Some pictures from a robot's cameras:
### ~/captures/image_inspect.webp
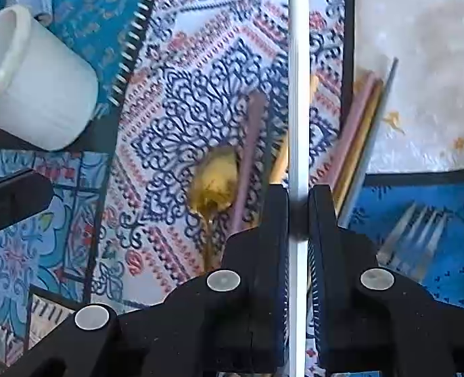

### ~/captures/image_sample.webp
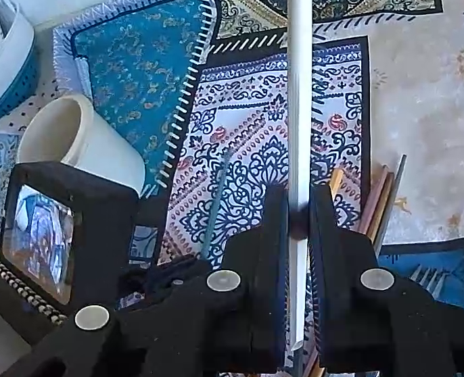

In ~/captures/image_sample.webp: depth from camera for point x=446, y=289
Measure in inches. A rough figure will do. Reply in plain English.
10 inches.
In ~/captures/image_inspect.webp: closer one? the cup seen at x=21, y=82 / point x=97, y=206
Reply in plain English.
Should be the cup seen at x=21, y=82.
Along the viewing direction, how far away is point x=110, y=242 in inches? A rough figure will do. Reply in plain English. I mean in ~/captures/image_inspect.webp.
11 inches from the camera.
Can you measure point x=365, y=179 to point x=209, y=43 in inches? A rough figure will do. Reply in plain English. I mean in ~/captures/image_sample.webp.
roughly 9 inches
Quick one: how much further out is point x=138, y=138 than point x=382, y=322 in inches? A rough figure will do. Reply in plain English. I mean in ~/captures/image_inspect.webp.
9 inches farther.
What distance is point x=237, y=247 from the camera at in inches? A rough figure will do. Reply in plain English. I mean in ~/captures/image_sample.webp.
4 inches from the camera.
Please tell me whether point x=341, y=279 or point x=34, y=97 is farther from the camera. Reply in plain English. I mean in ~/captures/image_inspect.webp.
Point x=34, y=97 sits farther back.
